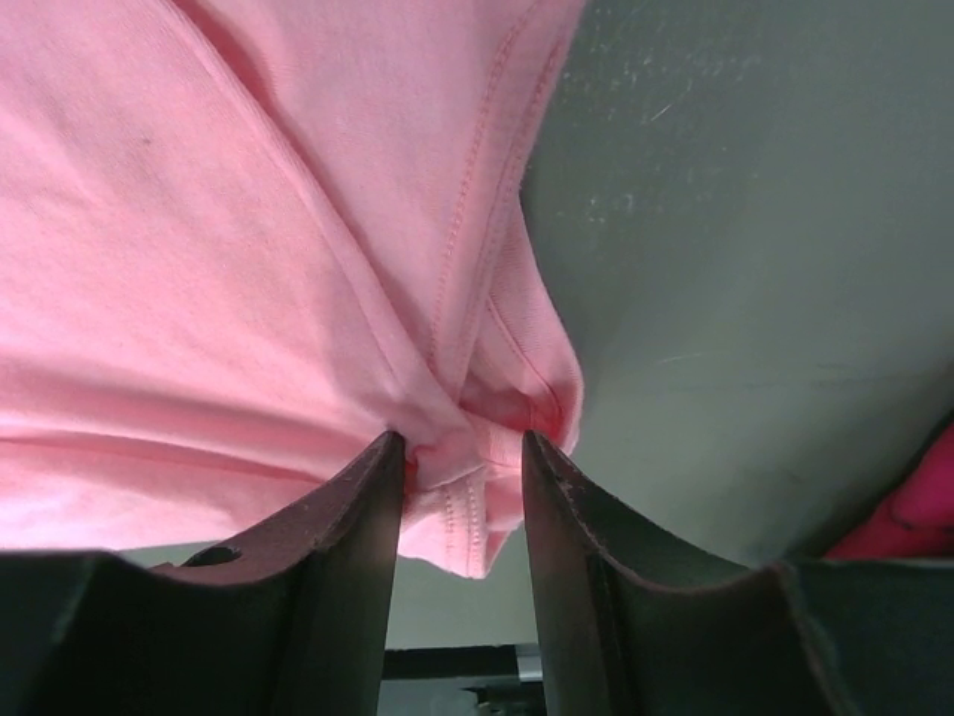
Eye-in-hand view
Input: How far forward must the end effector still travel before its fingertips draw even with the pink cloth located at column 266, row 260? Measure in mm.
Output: About 16 millimetres.
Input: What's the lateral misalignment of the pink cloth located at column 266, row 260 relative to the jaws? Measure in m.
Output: 0.041 metres left.
